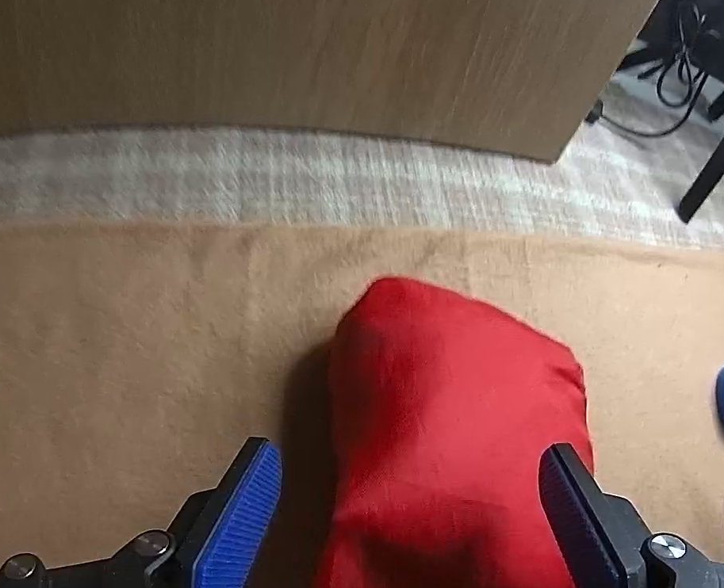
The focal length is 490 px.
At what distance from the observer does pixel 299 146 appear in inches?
8.89

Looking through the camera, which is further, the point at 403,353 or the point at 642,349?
the point at 642,349

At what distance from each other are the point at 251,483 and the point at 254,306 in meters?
0.096

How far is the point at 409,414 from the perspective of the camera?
135 millimetres

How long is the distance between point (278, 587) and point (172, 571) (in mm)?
92

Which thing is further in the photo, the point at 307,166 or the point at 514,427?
the point at 307,166

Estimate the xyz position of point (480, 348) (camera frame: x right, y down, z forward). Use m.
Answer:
(0.039, 0.018, 0.158)

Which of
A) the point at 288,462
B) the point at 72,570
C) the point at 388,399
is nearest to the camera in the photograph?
the point at 72,570

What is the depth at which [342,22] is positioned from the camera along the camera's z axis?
0.183 metres

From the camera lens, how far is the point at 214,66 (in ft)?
0.627

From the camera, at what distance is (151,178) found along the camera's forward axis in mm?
199

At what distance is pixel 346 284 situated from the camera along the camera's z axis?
0.652 feet

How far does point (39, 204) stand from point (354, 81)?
0.154 m

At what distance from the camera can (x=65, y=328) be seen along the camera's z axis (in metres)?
0.163

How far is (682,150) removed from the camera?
32.6cm

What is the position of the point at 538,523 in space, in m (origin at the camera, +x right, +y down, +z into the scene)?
(0.053, 0.070, 0.130)

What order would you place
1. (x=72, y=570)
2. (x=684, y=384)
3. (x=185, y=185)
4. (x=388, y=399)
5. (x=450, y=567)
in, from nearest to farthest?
(x=72, y=570)
(x=450, y=567)
(x=388, y=399)
(x=185, y=185)
(x=684, y=384)

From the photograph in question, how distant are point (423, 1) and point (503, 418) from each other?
16.7 centimetres

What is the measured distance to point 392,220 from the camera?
0.220 m

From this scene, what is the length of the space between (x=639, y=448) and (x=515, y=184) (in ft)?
0.503

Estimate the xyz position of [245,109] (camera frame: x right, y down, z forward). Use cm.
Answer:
(-5.6, -8.6, 21.3)

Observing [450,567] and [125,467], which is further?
[125,467]

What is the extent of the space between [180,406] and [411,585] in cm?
9.9
